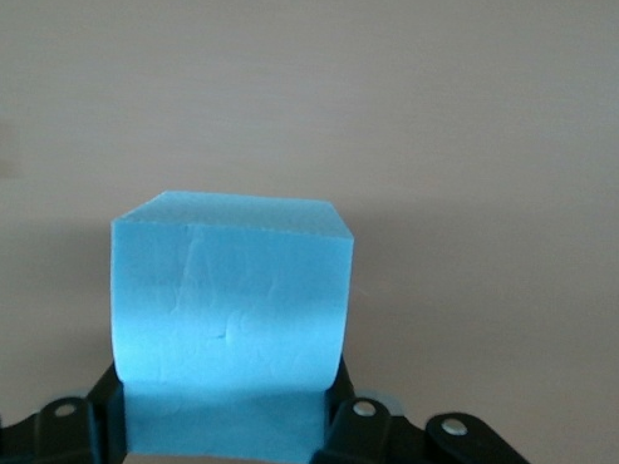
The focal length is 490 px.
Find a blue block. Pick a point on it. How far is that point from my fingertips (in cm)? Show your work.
Where the fingertips would meet: at (232, 363), depth ~ 16.4 cm
Blue block: at (229, 284), depth ~ 11.8 cm
Ahead = object depth - fingertip depth = 11.8 - 16.4 = -4.6 cm
Right of the fingertips ~ 0.2 cm
Down from the fingertips ~ -3.7 cm
Straight-line distance = sqrt(ahead**2 + right**2 + down**2) = sqrt((-4.6)**2 + 0.2**2 + (-3.7)**2) = 5.9 cm
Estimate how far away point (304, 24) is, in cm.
23.7
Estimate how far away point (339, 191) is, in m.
0.240
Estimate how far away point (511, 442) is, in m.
0.249
